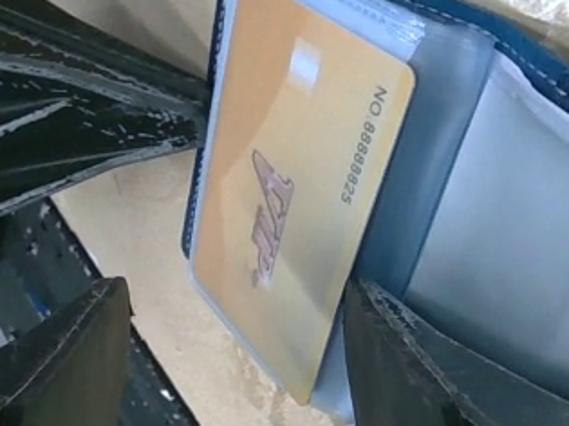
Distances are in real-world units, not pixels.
distance from the point at x=20, y=302 to the point at x=219, y=336? Around 0.183 m
depth of the point at x=129, y=67 Around 0.177 m
At what distance from the camera does the point at x=454, y=109 appear? Around 0.122 m
Where along the depth axis is the point at x=317, y=343, counting from the camera? Around 0.158 m
Is the point at x=87, y=277 farther from the camera than the point at x=20, y=302, or is it the other way around? The point at x=20, y=302
